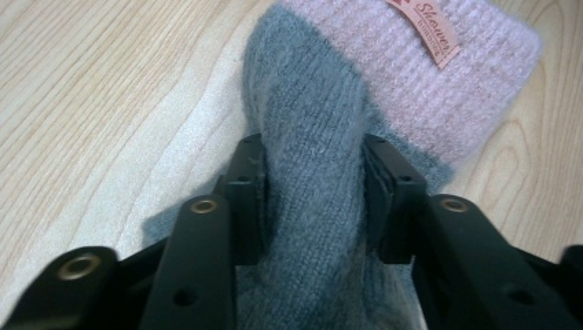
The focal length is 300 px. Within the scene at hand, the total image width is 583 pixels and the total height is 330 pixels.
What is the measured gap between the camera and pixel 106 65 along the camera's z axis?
13.0 centimetres

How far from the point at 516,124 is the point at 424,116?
6.5cm

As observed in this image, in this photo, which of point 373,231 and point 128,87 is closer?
point 373,231

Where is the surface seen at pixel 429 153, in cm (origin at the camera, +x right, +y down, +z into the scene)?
(4.7, -0.4, 10.0)

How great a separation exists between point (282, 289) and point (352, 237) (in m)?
0.022

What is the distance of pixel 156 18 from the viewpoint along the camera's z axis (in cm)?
13.9

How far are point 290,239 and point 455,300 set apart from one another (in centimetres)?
3.9

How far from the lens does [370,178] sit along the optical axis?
0.282 feet

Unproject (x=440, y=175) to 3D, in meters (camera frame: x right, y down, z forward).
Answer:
(0.052, 0.004, 0.103)

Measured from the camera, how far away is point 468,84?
9.5 cm

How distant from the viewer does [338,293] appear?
0.239ft

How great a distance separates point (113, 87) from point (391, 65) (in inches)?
4.42

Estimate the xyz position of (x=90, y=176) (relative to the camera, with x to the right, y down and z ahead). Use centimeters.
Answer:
(-7.7, 0.5, 11.4)

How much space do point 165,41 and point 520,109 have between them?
0.535 feet

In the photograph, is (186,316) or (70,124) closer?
(186,316)

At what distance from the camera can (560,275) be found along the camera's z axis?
0.196 ft

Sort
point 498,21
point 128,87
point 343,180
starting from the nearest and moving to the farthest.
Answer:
point 343,180, point 498,21, point 128,87

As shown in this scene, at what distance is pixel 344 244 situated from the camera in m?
0.076

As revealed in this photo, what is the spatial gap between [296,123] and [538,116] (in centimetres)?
11.9

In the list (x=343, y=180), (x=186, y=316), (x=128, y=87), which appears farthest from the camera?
(x=128, y=87)

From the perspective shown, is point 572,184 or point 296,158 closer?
point 296,158

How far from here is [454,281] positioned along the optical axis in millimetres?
55

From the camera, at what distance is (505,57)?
10.3 cm
